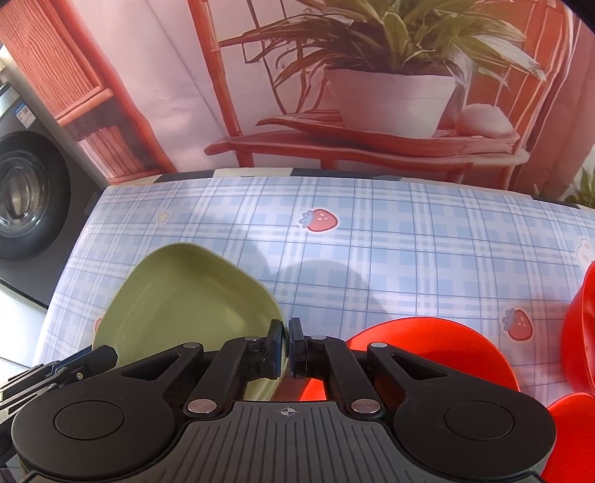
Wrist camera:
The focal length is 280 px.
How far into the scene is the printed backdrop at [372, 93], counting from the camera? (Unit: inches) Its depth is about 9.8 in.
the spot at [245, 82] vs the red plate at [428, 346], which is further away The spot at [245, 82] is further.
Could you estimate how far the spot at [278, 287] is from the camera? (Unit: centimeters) The camera is 20.6 cm from the spot at [278, 287].
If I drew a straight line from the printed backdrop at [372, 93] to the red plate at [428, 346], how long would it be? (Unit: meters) Roughly 0.254 m in a straight line.
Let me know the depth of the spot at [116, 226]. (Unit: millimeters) Approximately 287 mm.
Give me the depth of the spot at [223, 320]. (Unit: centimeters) I'd say 18.1 cm.
